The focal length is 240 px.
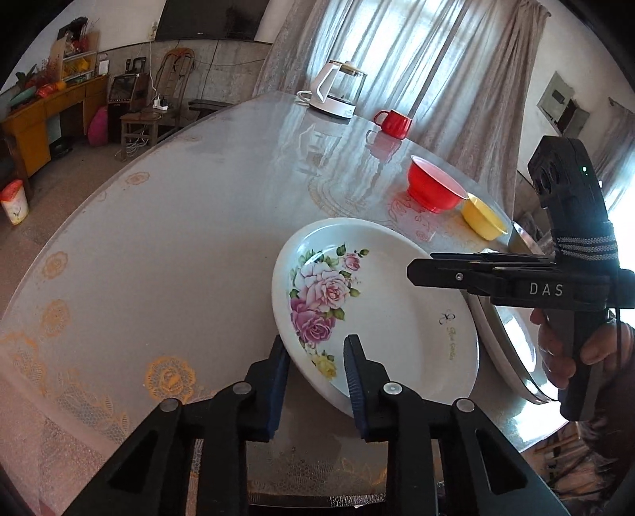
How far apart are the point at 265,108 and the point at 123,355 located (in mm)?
537

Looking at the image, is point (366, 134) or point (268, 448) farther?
point (366, 134)

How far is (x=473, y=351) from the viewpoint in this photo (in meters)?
0.14

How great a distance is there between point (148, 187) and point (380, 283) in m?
0.22

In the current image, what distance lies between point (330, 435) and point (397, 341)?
77 mm

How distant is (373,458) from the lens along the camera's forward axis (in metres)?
0.10

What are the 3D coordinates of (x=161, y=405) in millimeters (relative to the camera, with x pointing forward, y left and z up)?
(61, 51, -42)

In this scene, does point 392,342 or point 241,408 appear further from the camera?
point 392,342

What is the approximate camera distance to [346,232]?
17.5cm

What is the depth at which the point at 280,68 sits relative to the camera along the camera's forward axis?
4.249 ft

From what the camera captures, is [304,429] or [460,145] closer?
[304,429]

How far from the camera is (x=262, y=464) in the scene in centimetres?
8.7

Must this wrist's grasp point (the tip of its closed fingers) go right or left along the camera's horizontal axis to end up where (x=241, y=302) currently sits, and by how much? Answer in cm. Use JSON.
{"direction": "left", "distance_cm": 4.4}

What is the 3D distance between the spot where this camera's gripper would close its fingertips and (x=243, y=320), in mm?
42

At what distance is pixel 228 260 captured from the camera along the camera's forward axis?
15.5 centimetres

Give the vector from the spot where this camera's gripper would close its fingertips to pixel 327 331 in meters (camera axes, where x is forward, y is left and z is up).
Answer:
(0.010, -0.007, 0.003)

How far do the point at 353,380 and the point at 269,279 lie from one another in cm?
9.1

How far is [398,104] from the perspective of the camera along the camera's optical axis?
143.3cm

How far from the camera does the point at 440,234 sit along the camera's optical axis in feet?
0.98

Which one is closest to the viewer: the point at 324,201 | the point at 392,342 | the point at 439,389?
the point at 439,389

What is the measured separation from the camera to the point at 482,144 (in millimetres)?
1350

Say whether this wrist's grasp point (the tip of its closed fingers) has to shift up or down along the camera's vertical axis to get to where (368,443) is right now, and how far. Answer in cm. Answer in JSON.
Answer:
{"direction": "down", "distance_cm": 5.5}

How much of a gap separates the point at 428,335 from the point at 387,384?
0.10 metres

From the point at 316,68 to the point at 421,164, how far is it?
163.7 cm

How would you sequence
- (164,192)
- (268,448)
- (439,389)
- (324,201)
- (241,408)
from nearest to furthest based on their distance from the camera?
(241,408), (268,448), (439,389), (164,192), (324,201)

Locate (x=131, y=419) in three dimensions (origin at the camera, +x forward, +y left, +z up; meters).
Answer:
(0.075, 0.087, -0.066)

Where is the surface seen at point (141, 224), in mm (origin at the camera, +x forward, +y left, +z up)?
(146, 130, 40)
